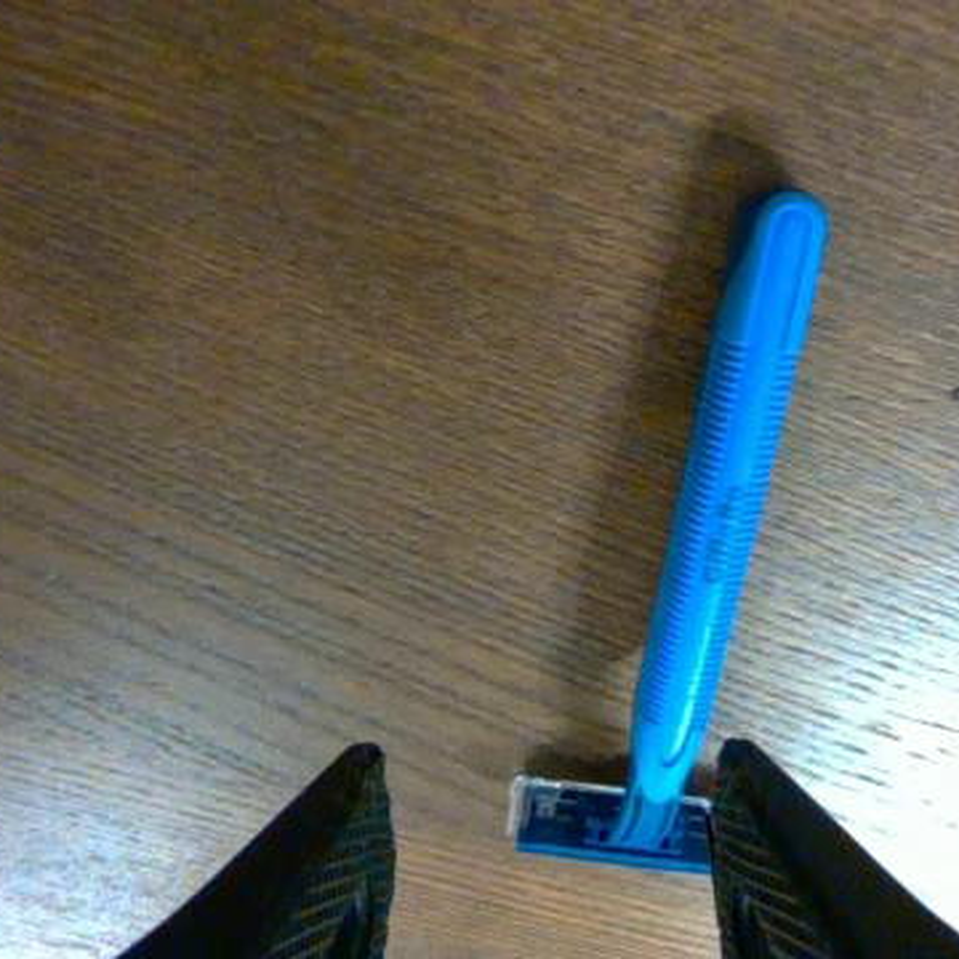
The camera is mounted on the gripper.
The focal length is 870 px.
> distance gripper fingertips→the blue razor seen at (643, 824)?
approx. 6.2 centimetres
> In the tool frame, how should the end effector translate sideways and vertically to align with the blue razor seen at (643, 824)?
right by 1.6 centimetres; down by 4.7 centimetres
